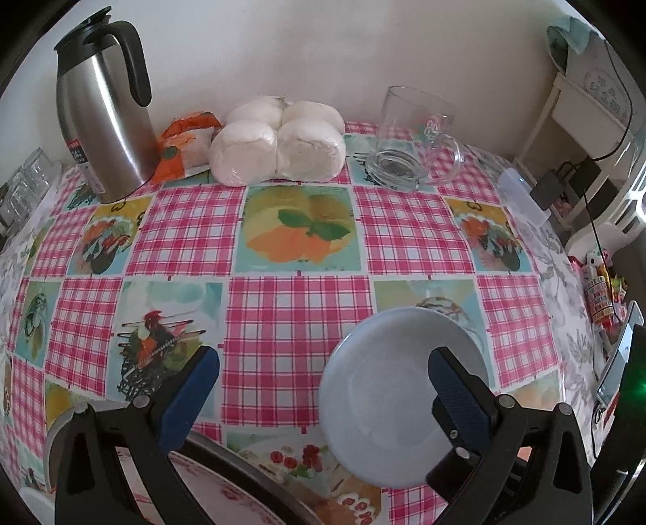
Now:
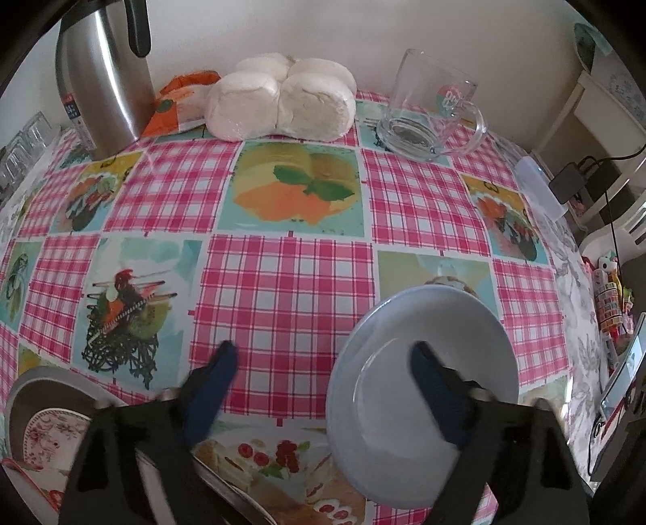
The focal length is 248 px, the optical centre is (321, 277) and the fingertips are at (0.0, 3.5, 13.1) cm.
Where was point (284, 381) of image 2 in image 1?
[305, 397]
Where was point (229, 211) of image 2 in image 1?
[243, 255]
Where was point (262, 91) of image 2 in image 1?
[262, 141]
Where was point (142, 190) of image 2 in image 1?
[158, 236]
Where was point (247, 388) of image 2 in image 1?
[274, 405]
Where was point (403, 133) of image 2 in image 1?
[389, 166]
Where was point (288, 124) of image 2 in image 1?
[286, 169]
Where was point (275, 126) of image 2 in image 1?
[274, 171]
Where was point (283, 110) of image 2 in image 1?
[281, 157]
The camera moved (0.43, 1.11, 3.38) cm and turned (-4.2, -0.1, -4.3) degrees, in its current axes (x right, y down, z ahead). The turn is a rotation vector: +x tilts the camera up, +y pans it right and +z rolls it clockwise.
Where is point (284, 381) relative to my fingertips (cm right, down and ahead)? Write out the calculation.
Match in image 1: (305, 397)
Lens distortion: small
Without the rotation = (305, 397) rotated by (4.2, 0.1, 4.3) degrees = (298, 374)
Shift in x = 298 − 284 = 14 px
Pixels from centre = 298 − 321 = -23 px
Depth = (focal length × move right − pixels from centre × move ahead) ÷ shift = (248 × 0.43 − (-23) × 3.38) ÷ 14 = (106.64 − (-77.74)) ÷ 14 = 184.38 ÷ 14 = 13.2 cm
Right of the camera ≈ -2.1 cm
Down from the camera ≈ 6.0 cm
From the fingertips = (right, down, depth) − fingertips = (-2.1, 6.0, 13.2) − (0.0, 3.5, 13.1) = (-2.1, 2.5, 0.1) cm
Would closing now pinch that exact spot? no
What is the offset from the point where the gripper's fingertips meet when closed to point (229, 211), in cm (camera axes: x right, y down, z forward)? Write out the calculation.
Match in image 1: (243, 255)
Lens distortion: too large to triangulate
Depth by eye ≈ 18.2 cm
Right of the camera ≈ -7.3 cm
Down from the camera ≈ -5.2 cm
From the fingertips = (right, down, depth) − fingertips = (-7.3, -5.2, 18.2) − (0.0, 3.5, 13.1) = (-7.3, -8.7, 5.1) cm
Would closing now pinch that exact spot? no
